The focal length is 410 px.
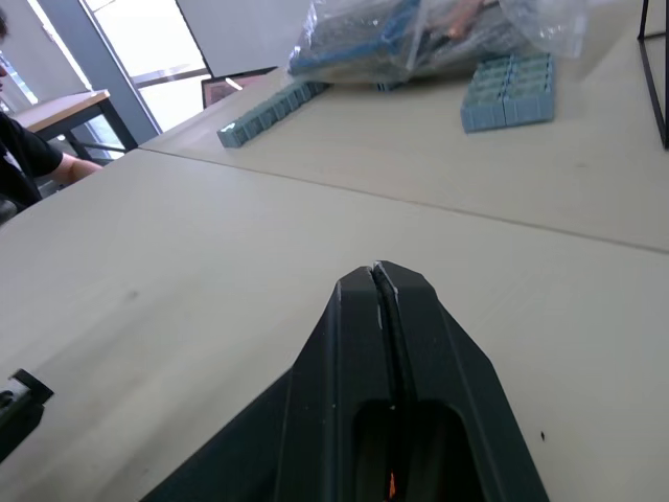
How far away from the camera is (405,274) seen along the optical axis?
0.278ft

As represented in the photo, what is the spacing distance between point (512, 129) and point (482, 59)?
96 mm

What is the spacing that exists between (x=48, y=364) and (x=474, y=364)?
0.28 m

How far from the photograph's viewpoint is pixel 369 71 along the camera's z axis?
0.39 m

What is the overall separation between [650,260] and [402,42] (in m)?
0.28

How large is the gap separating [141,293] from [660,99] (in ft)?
1.15

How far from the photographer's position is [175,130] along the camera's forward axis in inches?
31.49

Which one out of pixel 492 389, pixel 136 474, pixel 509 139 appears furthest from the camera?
pixel 509 139

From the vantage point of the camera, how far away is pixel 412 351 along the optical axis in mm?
64

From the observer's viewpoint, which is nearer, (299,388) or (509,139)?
(299,388)

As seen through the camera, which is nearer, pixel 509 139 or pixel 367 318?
pixel 367 318

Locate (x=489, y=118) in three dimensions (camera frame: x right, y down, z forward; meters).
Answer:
(0.108, -0.091, 0.282)

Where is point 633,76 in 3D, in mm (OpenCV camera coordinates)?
(205, -118, 275)

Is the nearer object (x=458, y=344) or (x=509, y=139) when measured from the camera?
(x=458, y=344)

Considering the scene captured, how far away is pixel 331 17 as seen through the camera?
41.9 cm

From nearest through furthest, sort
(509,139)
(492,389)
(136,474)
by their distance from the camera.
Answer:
(492,389), (136,474), (509,139)

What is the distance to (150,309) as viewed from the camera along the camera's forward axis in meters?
0.26

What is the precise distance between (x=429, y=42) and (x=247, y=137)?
0.746 ft

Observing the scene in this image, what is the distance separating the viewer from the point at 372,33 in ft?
1.21

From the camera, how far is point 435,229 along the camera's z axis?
219 mm

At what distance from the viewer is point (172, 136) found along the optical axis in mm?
753

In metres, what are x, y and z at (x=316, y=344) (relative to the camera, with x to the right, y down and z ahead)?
(-0.003, 0.016, 0.069)

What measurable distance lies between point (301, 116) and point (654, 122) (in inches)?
14.32
